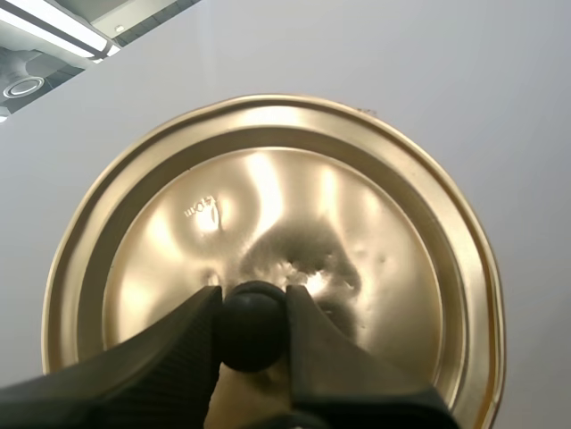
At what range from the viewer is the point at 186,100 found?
1.079ft

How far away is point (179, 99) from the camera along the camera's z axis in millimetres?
330

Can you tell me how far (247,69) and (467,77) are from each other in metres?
0.210

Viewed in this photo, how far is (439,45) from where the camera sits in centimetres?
33.2

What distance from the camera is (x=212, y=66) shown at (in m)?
0.333

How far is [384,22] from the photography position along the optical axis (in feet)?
1.093

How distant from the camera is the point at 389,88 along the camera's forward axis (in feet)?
1.081

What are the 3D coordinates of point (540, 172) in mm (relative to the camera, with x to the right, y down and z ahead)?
(222, -33, 305)

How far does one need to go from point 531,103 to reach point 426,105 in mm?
95

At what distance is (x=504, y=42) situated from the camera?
332 mm

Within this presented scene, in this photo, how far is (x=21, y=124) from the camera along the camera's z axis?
1.118 feet

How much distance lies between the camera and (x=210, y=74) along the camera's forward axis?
1.091 feet

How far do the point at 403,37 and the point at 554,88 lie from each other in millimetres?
146

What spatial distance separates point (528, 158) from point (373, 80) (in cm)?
15.5

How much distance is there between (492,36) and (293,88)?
0.654 ft

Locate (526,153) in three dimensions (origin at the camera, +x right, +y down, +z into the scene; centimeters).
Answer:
(20.9, -5.0, 30.5)

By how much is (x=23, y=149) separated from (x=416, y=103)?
38.3 cm

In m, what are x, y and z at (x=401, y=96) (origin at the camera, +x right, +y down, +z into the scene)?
(0.106, -0.107, 0.329)
